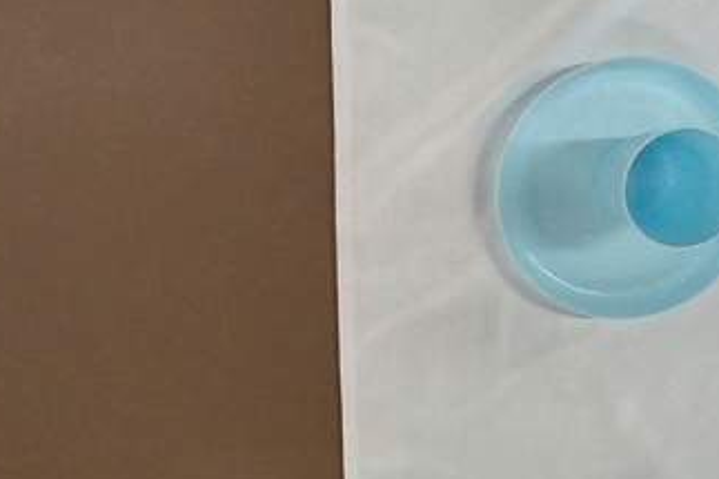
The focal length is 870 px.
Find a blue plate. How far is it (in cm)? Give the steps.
Pixel: (624, 275)
Edge pixels: (627, 59), (627, 315)
Span in pixels = 315 - 59 = 256 px
Physical span ~ 18.3 cm
Distance = focal length * physical span / span in pixels = 870 * 18.3 / 256 = 62.2 cm
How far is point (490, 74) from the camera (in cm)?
60.6
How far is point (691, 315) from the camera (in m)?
0.63
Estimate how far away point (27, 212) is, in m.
0.63
